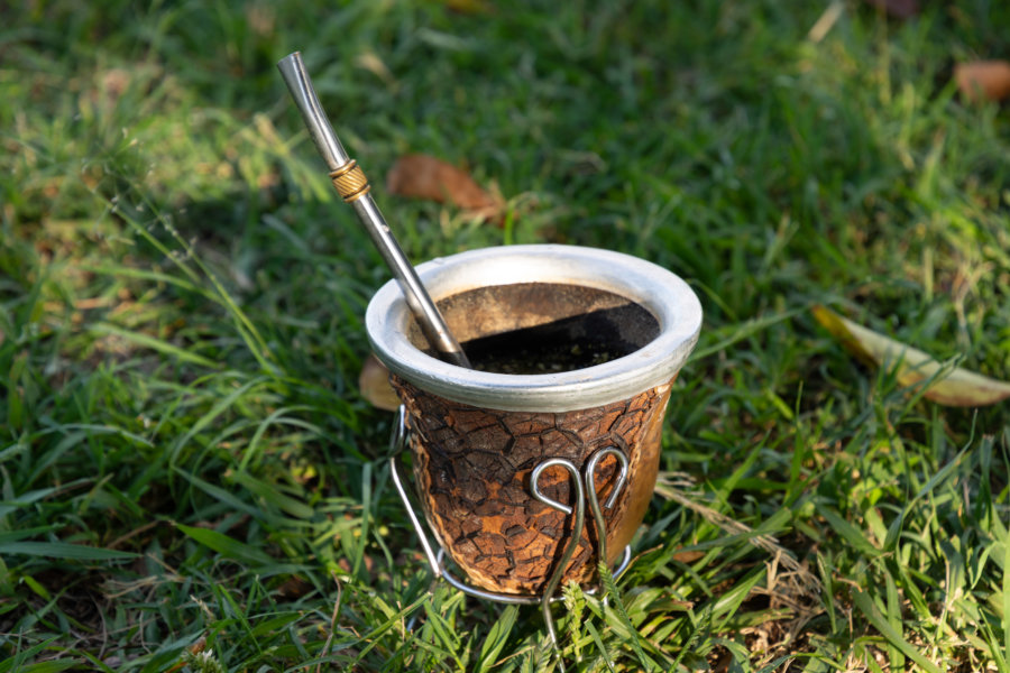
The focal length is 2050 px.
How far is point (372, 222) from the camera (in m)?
0.625
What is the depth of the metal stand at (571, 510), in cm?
62.6
